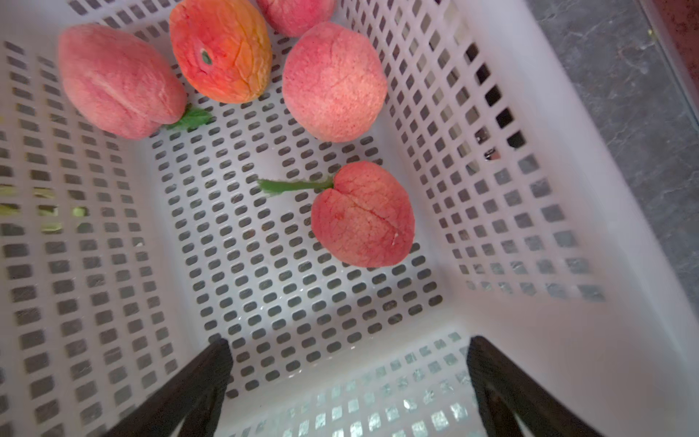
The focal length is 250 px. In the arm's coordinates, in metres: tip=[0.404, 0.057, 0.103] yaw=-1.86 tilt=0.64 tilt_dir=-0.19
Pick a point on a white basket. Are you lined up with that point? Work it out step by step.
White basket: pixel (530, 113)
Spot straight below the gripper: (355, 310)
Offset right in the picture ≈ 0.072 m
Offset up in the picture ≈ 0.086 m
Picture right, in the arm's axes = (cos(yaw), sin(yaw)) = (cos(-1.86), sin(-1.86)) = (-0.285, -0.958)
Picture up, in the arm's axes = (-sin(yaw), cos(yaw)) = (0.958, -0.285)
Move = offset right × picture right + offset up × picture up = 0.072 × (-0.285, -0.958) + 0.086 × (0.958, -0.285) = (0.062, -0.093) m
Goal = tip + move = (0.404, 0.057) + (0.062, -0.093) = (0.466, -0.036) m
Length of the move = √(0.062² + (-0.093)²) = 0.112 m
Lined up (within 0.02 m)? 0.112 ≥ 0.02, so no
